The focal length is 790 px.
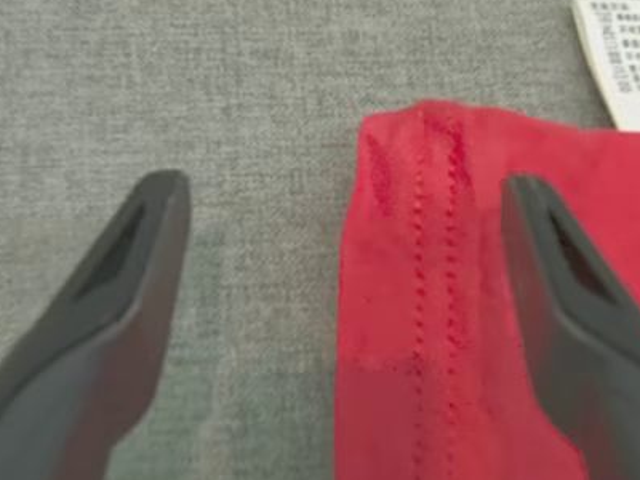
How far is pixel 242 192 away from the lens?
0.138 m

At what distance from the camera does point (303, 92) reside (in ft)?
0.473

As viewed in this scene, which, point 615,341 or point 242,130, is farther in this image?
point 242,130

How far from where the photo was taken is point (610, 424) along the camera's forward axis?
7.5 cm

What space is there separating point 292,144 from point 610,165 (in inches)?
2.38

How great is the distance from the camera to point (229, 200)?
13.7 centimetres

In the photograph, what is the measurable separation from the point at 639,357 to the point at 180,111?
91 millimetres

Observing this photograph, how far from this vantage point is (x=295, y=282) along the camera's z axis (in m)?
0.135

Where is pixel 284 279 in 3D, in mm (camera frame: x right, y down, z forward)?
(-6, 6, 135)

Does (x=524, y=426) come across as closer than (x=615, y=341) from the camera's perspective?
No

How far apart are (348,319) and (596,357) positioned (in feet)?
0.194

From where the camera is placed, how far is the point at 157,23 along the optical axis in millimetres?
145

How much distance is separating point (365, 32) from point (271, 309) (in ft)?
0.186

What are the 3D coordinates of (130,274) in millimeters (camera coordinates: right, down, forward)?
(-21, 4, 87)

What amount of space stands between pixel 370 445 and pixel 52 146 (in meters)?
0.075

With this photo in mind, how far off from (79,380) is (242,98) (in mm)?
79

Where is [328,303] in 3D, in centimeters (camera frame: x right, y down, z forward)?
(0.2, 1.1, 13.6)

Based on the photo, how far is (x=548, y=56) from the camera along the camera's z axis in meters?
0.152

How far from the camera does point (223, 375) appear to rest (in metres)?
0.130

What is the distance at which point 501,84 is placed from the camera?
0.487 ft
